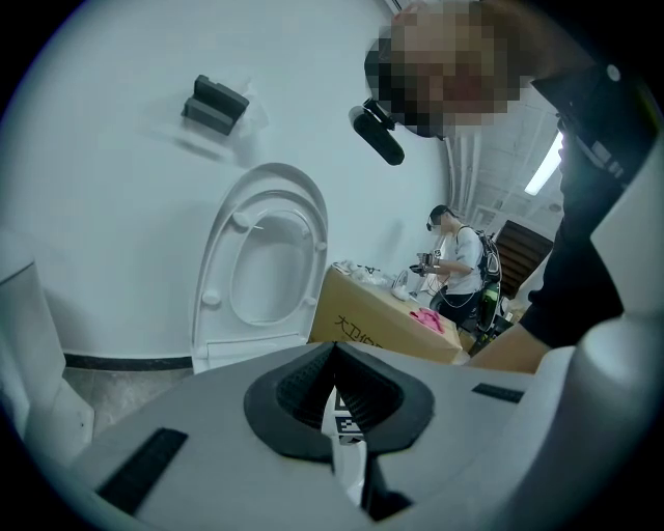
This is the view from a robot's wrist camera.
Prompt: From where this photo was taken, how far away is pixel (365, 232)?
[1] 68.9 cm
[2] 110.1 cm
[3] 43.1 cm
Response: [2] 110.1 cm

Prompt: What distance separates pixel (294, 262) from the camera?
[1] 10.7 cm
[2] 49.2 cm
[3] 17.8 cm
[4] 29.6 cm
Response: [2] 49.2 cm

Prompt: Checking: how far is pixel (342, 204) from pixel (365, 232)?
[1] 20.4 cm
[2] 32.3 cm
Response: [2] 32.3 cm

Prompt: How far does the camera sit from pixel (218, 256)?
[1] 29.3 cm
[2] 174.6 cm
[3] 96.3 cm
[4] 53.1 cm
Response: [1] 29.3 cm

